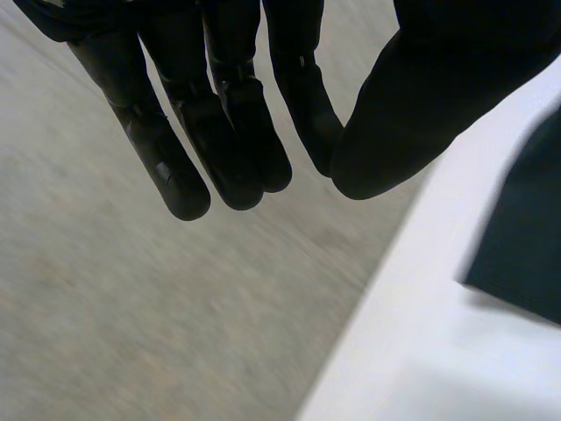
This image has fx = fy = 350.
Query: Say the depth of the point at (x=546, y=351). Use a full sentence.
Result: In camera coordinates, the point at (x=546, y=351) has a depth of 24.6 centimetres.
Query: What is the Euclidean distance between the point at (x=528, y=308) and the point at (x=87, y=353)? Use a full sentence.
Result: Going straight from the point at (x=528, y=308) to the point at (x=87, y=353) covers 50.0 centimetres.
Query: how far away is the point at (x=348, y=306) from the camera in this shot
Use a full sentence.
Result: The camera's distance to the point at (x=348, y=306) comes out to 56.0 centimetres.
Query: depth of the point at (x=528, y=308)
Use a full sentence.
Result: The point at (x=528, y=308) appears at a camera distance of 28.0 centimetres.
